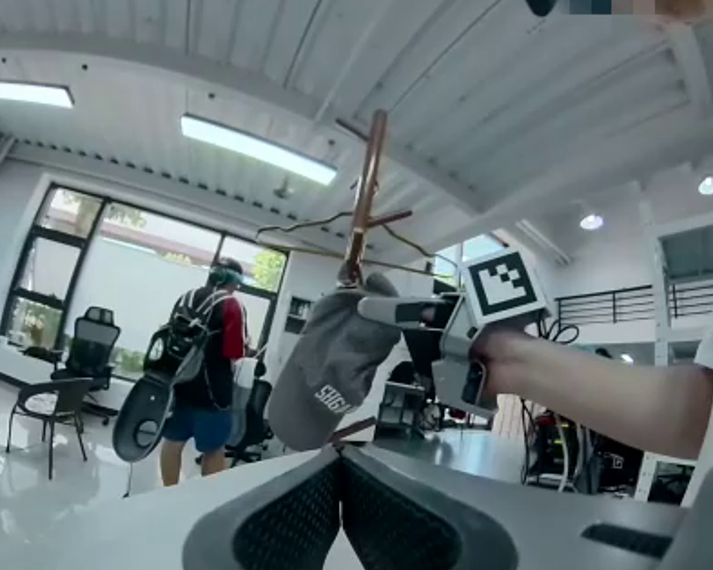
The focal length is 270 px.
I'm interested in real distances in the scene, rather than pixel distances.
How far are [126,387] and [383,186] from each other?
382.7cm

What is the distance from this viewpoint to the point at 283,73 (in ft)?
5.384

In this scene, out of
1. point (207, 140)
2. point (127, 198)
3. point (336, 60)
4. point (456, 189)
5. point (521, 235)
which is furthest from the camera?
point (521, 235)

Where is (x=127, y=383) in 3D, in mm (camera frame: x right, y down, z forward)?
(-2795, 1178, 2556)

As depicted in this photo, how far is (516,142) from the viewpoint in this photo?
1.902 metres

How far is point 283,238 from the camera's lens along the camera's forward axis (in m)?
3.651

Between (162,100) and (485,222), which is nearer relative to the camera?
(162,100)

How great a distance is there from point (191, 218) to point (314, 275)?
188.2 centimetres

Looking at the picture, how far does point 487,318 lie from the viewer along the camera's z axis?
0.784 ft

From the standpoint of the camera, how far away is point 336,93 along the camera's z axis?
1.776m

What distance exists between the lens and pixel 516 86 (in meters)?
1.466

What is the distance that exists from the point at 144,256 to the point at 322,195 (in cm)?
250.4

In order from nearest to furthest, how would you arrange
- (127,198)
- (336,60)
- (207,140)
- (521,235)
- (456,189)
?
1. (336,60)
2. (207,140)
3. (456,189)
4. (127,198)
5. (521,235)

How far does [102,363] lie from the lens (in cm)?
219.1

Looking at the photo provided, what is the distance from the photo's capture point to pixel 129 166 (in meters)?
2.727

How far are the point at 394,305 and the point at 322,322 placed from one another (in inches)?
3.78

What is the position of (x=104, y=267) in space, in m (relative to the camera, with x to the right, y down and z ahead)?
(-3.298, -0.307, 2.767)

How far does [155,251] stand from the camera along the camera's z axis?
3123 millimetres

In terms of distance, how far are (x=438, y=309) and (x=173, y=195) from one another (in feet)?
12.450

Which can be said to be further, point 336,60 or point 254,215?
point 254,215

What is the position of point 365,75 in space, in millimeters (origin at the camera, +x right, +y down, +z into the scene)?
(87, -1392, 1614)

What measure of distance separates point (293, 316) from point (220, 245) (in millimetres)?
1507

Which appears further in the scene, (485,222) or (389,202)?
(389,202)
